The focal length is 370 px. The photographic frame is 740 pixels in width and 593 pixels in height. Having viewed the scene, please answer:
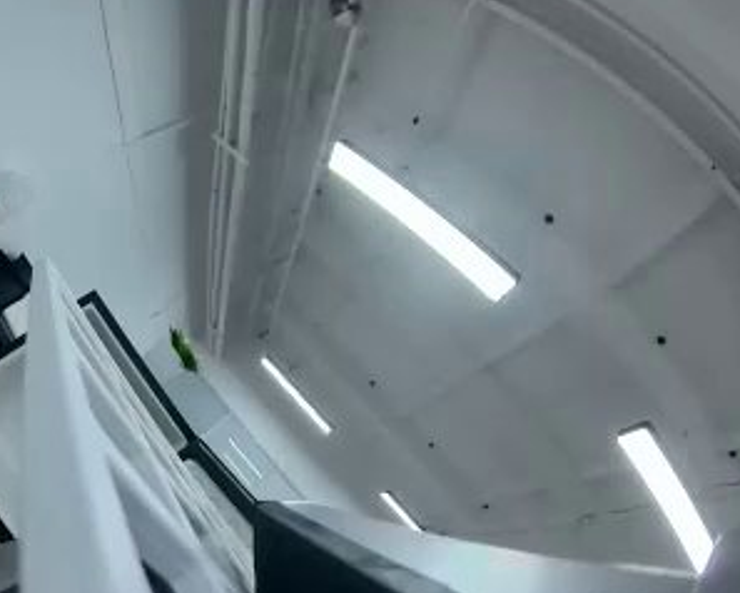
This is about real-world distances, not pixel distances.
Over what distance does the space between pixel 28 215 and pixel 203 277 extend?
260.6cm

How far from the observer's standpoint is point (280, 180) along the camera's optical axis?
137.78 inches

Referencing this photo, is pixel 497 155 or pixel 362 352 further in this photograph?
pixel 362 352

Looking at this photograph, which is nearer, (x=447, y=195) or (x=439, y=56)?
(x=439, y=56)

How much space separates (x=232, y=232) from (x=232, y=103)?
1.24 meters

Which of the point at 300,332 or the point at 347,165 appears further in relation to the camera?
the point at 300,332

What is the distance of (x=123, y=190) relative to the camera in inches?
96.65

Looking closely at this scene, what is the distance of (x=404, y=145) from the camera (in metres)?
2.90

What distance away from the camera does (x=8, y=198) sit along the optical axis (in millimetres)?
1447

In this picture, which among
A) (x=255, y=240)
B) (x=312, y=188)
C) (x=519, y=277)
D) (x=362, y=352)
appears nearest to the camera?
(x=519, y=277)

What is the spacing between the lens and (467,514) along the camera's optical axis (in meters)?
5.06

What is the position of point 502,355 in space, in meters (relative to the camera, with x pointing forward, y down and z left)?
(3.487, 0.492, -1.172)

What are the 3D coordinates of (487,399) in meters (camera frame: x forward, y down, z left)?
(3.859, 0.985, -1.186)

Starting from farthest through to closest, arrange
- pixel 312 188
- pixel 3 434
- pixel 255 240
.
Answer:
1. pixel 255 240
2. pixel 312 188
3. pixel 3 434

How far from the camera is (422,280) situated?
142.08 inches

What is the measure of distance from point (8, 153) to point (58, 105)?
42.5 cm

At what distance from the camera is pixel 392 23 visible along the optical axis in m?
2.35

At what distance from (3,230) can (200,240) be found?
2229 millimetres

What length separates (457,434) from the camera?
4429 millimetres

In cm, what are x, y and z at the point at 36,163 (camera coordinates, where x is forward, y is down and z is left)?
(164.9, -91.9, 195.8)

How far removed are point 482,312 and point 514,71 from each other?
6.126ft

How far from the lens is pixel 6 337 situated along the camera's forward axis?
1.83 metres

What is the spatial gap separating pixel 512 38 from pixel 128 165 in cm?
266.5
